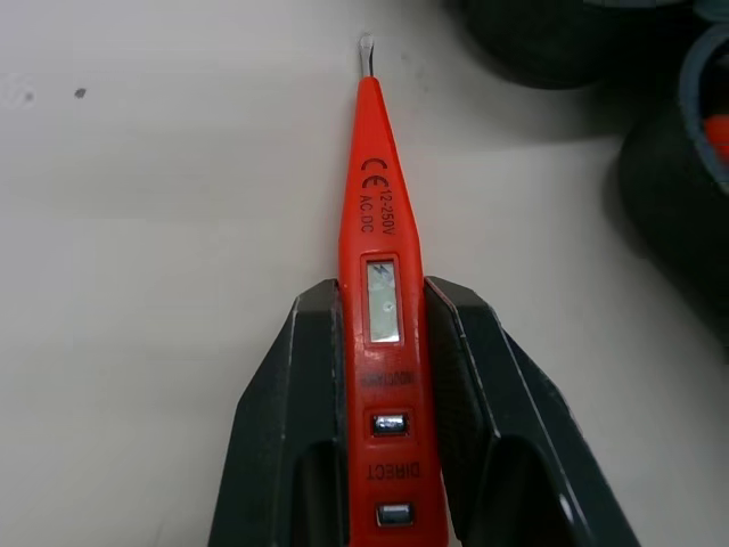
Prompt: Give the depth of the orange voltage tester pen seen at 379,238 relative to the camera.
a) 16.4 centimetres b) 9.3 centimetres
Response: b)

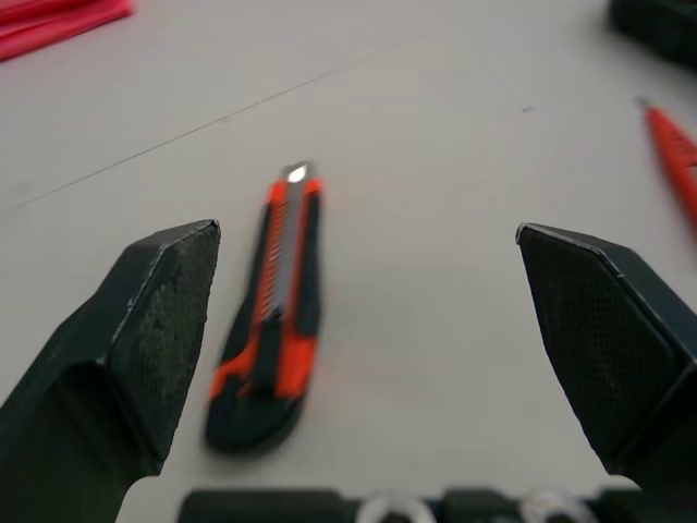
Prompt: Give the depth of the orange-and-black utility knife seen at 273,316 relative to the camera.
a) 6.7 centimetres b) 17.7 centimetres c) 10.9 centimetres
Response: b)

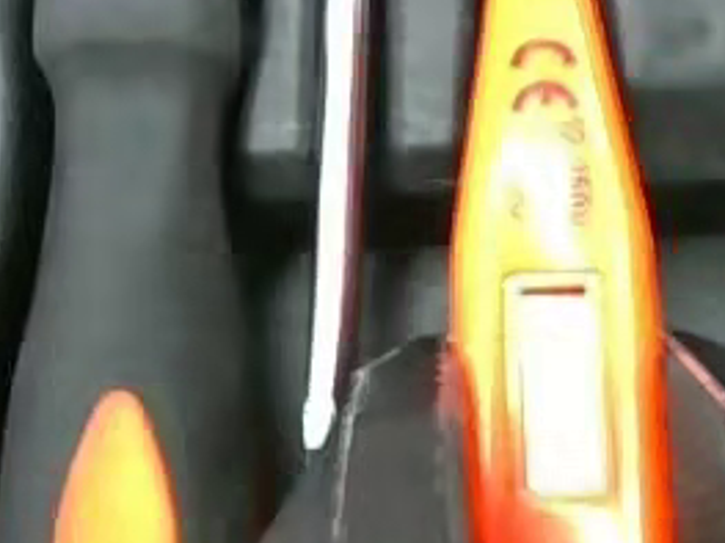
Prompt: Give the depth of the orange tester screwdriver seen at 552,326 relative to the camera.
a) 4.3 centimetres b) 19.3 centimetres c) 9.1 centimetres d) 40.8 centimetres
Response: c)

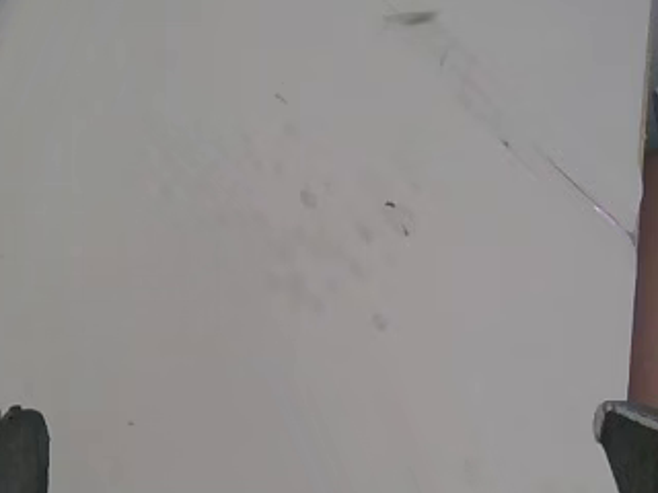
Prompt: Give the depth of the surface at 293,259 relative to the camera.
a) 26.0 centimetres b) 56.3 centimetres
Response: a)

